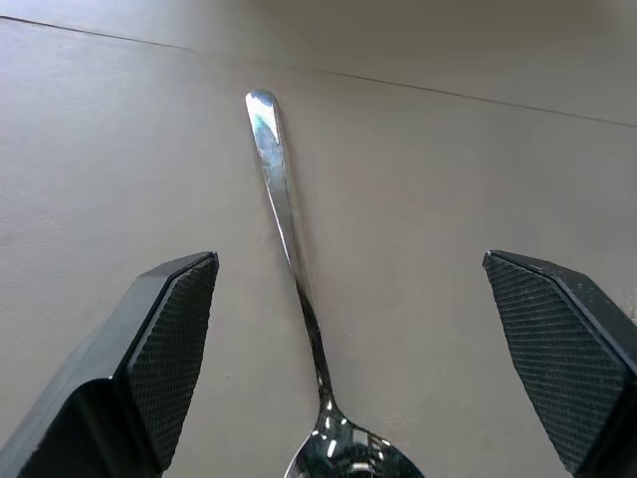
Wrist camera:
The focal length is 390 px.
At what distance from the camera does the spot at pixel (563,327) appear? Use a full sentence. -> From where the picture was taken, the spot at pixel (563,327) is about 73 millimetres away.
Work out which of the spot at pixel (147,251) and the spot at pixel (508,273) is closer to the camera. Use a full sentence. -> Depth-wise, of the spot at pixel (147,251) and the spot at pixel (508,273), the nearer is the spot at pixel (508,273).
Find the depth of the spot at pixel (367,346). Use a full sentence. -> The range from the camera to the spot at pixel (367,346) is 131 millimetres.
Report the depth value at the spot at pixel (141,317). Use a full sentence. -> The distance between the lens and the spot at pixel (141,317) is 68 millimetres.
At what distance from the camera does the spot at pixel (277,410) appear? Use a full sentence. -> The camera's distance to the spot at pixel (277,410) comes out to 115 millimetres.
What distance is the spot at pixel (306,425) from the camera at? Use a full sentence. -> The spot at pixel (306,425) lies at roughly 115 millimetres from the camera.
